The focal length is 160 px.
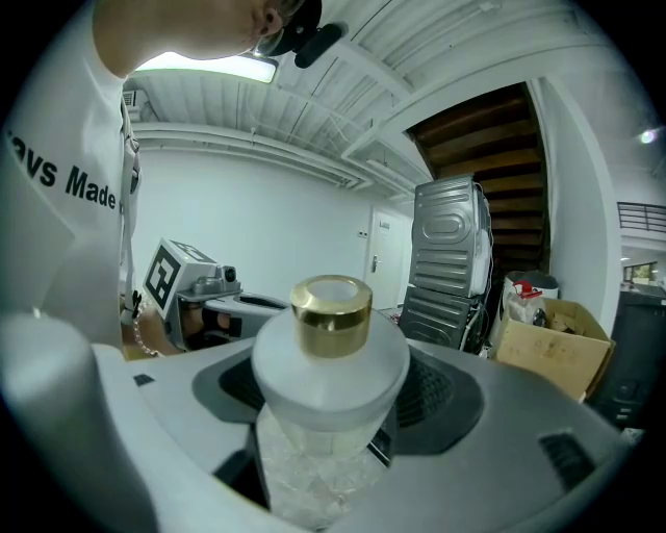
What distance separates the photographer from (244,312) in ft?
0.44

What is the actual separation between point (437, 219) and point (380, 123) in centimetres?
107.4

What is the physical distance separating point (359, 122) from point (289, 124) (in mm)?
858

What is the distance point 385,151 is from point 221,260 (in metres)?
2.67

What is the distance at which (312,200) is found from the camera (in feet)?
7.57

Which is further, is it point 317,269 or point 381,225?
point 381,225

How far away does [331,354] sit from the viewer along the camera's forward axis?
0.07m

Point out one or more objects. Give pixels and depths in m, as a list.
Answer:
- bottle [331,354]: 0.068 m

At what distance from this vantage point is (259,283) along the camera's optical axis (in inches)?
80.40

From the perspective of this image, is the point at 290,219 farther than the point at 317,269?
No

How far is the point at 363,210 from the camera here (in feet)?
9.22

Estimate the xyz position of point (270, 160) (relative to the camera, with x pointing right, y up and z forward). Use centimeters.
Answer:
(-83.8, 135.1, 176.6)

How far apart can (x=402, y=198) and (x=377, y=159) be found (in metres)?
1.23

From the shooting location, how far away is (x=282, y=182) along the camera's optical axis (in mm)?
2053

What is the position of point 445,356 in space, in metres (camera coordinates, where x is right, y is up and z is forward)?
(0.058, -0.048, 0.065)

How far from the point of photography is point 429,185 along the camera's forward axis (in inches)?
41.91

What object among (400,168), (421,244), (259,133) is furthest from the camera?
(400,168)

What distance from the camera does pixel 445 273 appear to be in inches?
37.70
